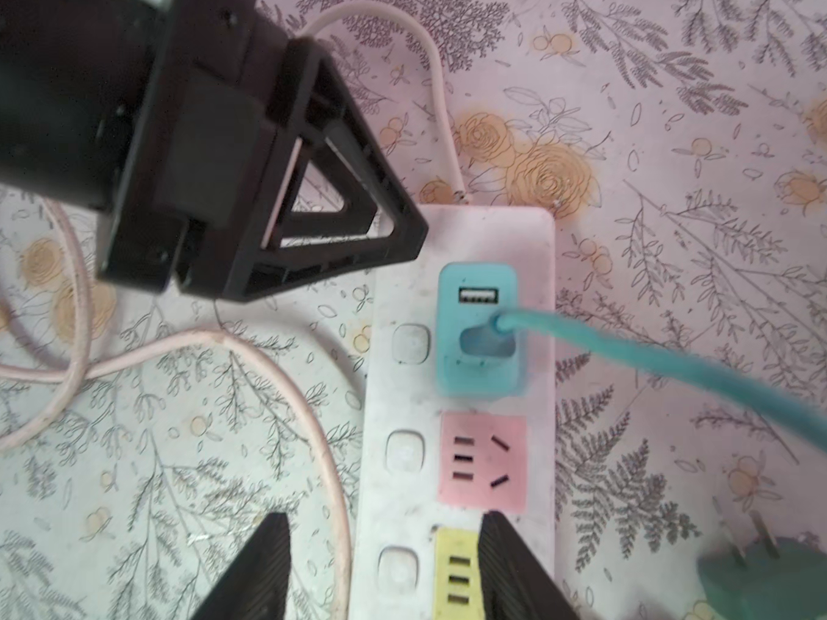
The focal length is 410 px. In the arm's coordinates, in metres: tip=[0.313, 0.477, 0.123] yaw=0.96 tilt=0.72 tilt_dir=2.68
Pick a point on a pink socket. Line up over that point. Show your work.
Pink socket: at (482, 463)
Where the gripper would land: (401, 485)
Error right in the picture ≈ 0.032 m
Error up in the picture ≈ 0.008 m
Picture right, in the arm's axes = (cos(yaw), sin(yaw)) = (cos(0.96), sin(0.96)) = (0.574, 0.819)
Picture up, in the arm's axes = (-sin(yaw), cos(yaw)) = (-0.819, 0.574)
Move = error right × picture right + error up × picture up = 0.032 × (0.574, 0.819) + 0.008 × (-0.819, 0.574) = (0.012, 0.031) m
New position = tip + move = (0.313, 0.477) + (0.012, 0.031) = (0.325, 0.508) m
Distance to move = √(0.012² + 0.031²) = 0.033 m
Already lined up (within 0.02 m)? 0.033 ≥ 0.02, so no
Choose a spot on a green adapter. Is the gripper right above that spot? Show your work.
Green adapter: at (774, 589)
Where the gripper would land: (401, 485)
Error right in the picture ≈ 0.136 m
Error up in the picture ≈ -0.033 m
Picture right, in the arm's axes = (cos(yaw), sin(yaw)) = (cos(0.96), sin(0.96)) = (0.574, 0.819)
Picture up, in the arm's axes = (-sin(yaw), cos(yaw)) = (-0.819, 0.574)
Move = error right × picture right + error up × picture up = 0.136 × (0.574, 0.819) + (-0.033) × (-0.819, 0.574) = (0.105, 0.092) m
New position = tip + move = (0.313, 0.477) + (0.105, 0.092) = (0.418, 0.569) m
Distance to move = √(0.105² + 0.092²) = 0.140 m
Lined up (within 0.02 m)? 0.140 ≥ 0.02, so no
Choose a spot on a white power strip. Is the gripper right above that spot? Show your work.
White power strip: at (539, 247)
Where the gripper would land: (401, 485)
Error right in the picture ≈ 0.061 m
Error up in the picture ≈ 0.091 m
Picture right, in the arm's axes = (cos(yaw), sin(yaw)) = (cos(0.96), sin(0.96)) = (0.574, 0.819)
Picture up, in the arm's axes = (-sin(yaw), cos(yaw)) = (-0.819, 0.574)
Move = error right × picture right + error up × picture up = 0.061 × (0.574, 0.819) + 0.091 × (-0.819, 0.574) = (-0.040, 0.102) m
New position = tip + move = (0.313, 0.477) + (-0.040, 0.102) = (0.273, 0.579) m
Distance to move = √((-0.040)² + 0.102²) = 0.110 m
Lined up (within 0.02 m)? 0.110 ≥ 0.02, so no
